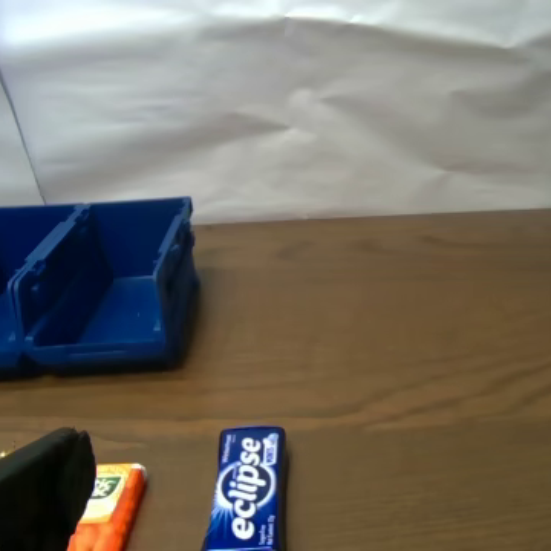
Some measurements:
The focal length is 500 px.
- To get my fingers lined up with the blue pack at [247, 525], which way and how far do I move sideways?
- Left by 4.2 cm.
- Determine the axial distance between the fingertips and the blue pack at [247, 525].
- About 8.2 cm.
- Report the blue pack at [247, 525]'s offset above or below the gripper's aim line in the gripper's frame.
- Down by 14.5 cm.
